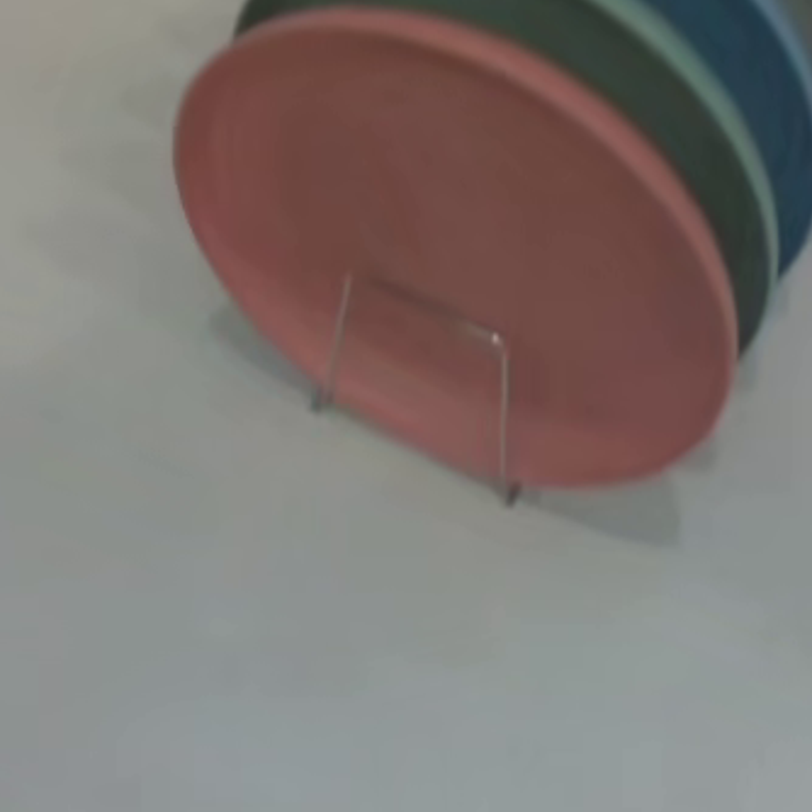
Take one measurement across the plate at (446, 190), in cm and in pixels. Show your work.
Actual size ≈ 19.4 cm
Edges: (192, 85), (725, 396)
Apparent size = √((725 - 192)² + (396 - 85)²) = 617 px
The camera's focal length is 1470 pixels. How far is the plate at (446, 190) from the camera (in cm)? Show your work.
Depth = focal length · actual size / apparent size = 1470 · 19.4 / 617 = 46.2 cm
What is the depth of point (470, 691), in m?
0.53
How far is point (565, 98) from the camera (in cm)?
39.6
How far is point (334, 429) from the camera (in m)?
0.57
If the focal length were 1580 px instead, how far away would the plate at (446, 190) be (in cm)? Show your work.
Depth = focal length · actual size / apparent size = 1580 · 19.4 / 617 = 49.7 cm
